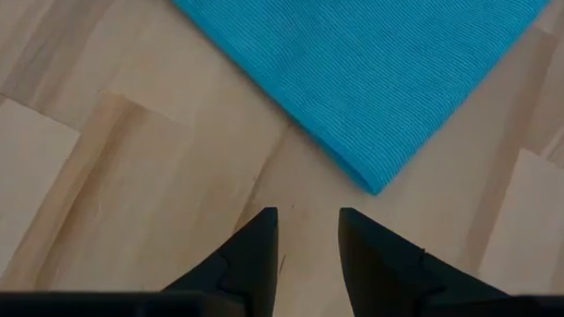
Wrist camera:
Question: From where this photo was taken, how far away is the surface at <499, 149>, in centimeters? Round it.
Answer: 21

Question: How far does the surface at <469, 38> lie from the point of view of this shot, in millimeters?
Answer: 213

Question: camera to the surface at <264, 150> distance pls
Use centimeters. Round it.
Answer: 19

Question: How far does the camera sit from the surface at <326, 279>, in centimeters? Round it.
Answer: 19

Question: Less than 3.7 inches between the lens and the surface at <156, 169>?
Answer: no

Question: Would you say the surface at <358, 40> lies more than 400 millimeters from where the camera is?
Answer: no

